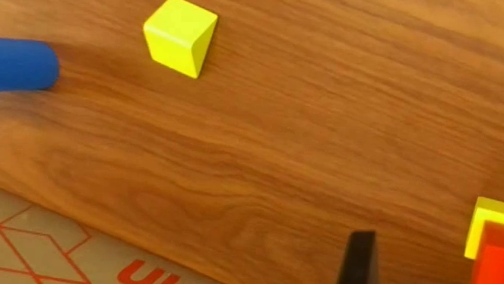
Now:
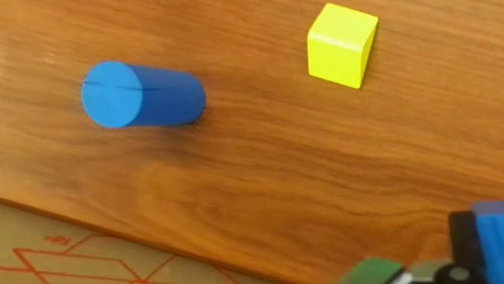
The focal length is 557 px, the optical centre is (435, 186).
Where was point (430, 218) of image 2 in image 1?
[254, 203]
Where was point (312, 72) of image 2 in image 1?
[154, 58]
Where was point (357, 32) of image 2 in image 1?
[193, 28]
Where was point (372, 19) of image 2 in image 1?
[212, 16]
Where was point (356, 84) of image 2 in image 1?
[194, 74]
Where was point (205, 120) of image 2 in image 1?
[58, 88]
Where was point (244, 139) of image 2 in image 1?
[93, 110]
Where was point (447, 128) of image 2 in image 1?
[274, 125]
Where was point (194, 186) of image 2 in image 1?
[46, 146]
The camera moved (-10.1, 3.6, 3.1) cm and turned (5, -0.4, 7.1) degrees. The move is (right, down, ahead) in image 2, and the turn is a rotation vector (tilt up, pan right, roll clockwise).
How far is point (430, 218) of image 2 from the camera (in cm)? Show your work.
Match in image 1: (254, 203)
Lens distortion: small
Without the rotation = (254, 203) rotated by (-5, 0.4, -7.1) degrees = (263, 274)
Disparity in x = 263 - 430 = -167 px
Pixels from centre = 263 - 435 = -172 px
Depth = (focal length · move right - pixels from centre · move ahead) / disparity = (557 · (-10.1) - (-172) · 3.1) / (-167) = (-5625.7 - (-533.2)) / (-167) = -5092.5 / (-167) = 30.5 cm
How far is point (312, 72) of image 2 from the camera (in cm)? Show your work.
Match in image 1: (154, 58)
Lens distortion: small
Without the rotation = (154, 58) rotated by (-5, 0.4, -7.1) degrees = (152, 143)
Disparity in x = 152 - 312 = -160 px
Pixels from centre = 152 - 435 = -283 px
Depth = (focal length · move right - pixels from centre · move ahead) / disparity = (557 · (-10.1) - (-283) · 3.1) / (-160) = (-5625.7 - (-877.3)) / (-160) = -4748.4 / (-160) = 29.7 cm
